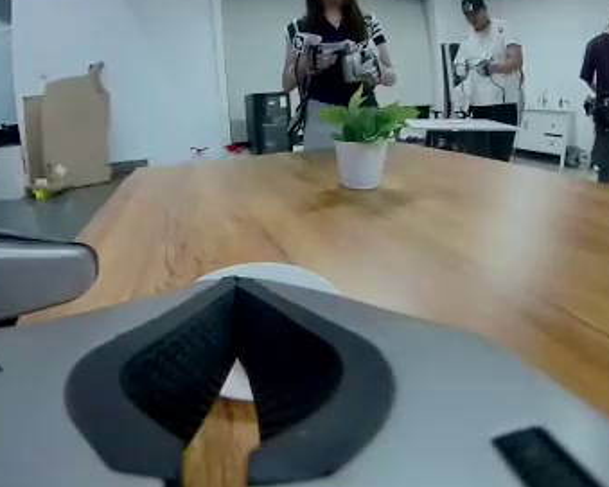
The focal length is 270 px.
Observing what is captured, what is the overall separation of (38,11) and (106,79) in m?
1.231

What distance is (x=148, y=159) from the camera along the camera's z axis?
252.4cm

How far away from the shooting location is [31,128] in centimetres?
175.9

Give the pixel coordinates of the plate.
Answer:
[272, 275]

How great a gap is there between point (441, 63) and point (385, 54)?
12.182 feet

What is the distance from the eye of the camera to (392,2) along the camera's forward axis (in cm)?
303.4

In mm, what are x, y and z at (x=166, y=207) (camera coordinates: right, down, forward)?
(-257, -57, 466)

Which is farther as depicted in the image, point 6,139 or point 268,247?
point 6,139

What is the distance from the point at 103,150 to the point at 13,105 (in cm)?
152.7

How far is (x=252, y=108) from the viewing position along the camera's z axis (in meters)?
2.404

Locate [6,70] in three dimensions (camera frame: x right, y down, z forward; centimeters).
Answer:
(-350.4, -178.4, 152.2)

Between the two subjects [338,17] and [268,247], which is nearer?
[268,247]

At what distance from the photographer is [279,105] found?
2.432 m

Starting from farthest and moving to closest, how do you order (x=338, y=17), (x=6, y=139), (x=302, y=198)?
1. (x=6, y=139)
2. (x=338, y=17)
3. (x=302, y=198)

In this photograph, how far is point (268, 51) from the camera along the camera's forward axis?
265.0 centimetres

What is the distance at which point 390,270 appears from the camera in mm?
320

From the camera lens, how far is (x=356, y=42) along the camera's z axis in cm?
88.6

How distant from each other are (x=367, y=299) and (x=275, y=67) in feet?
10.781
